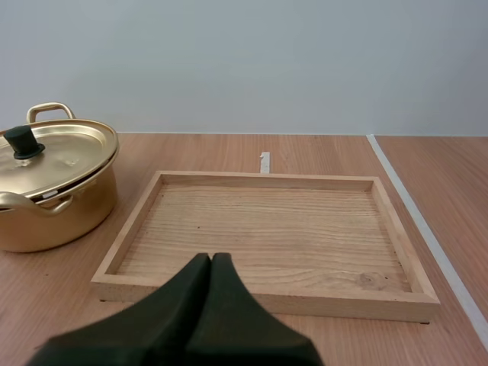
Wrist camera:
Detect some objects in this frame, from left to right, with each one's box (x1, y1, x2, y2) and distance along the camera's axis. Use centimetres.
- gold metal pot: [0, 103, 119, 252], 26.1 cm
- wooden tray: [92, 172, 439, 323], 27.7 cm

